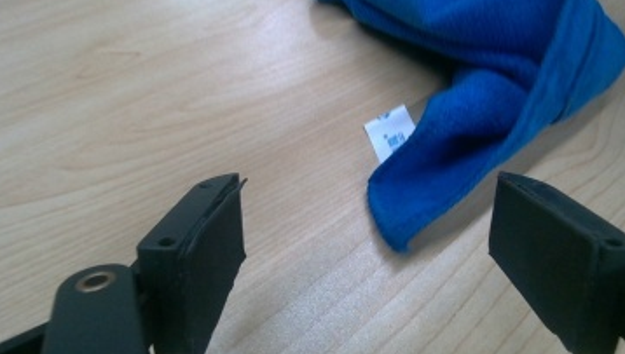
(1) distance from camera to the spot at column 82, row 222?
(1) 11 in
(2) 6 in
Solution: (2)
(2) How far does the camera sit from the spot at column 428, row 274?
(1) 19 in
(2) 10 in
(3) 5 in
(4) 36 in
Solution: (3)
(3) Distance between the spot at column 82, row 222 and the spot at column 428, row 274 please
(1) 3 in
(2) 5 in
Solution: (2)
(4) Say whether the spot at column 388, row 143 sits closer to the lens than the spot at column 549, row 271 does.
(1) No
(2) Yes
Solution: (1)
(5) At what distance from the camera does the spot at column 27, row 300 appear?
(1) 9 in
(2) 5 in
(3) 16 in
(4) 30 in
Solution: (2)
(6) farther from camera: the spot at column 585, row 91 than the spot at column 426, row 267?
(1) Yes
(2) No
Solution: (1)
